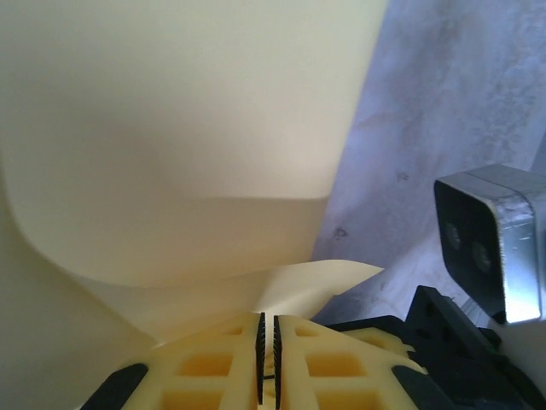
how far the surface at (441, 151) from the surface at (486, 284)
(Unit: m) Format: JSON

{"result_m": 0.113}

camera to the surface at (441, 151) distance pls
(Unit: m) Format: JSON

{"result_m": 0.197}

how far between the surface at (225, 272) and the surface at (142, 203)
(Unit: m) Format: JSON

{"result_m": 0.035}

Give me the depth of the surface at (519, 227). (Unit: m) Format: JSON

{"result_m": 0.088}

For this image, is the camera closer to the surface at (142, 203) or not, when compared with the surface at (486, 284)? Format: JSON

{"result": true}

